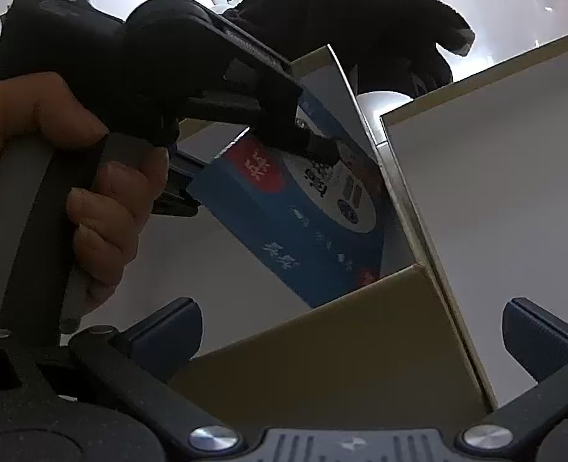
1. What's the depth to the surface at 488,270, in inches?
Looks like 9.4 inches.
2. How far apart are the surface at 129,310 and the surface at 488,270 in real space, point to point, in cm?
Straight line: 26.9 centimeters.
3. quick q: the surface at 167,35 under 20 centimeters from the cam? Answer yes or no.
Yes.
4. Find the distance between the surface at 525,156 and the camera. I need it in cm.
28.0 centimeters or so.
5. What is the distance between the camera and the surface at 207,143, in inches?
I'd estimate 14.3 inches.
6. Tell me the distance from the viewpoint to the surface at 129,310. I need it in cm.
It's roughly 36.1 centimeters from the lens.
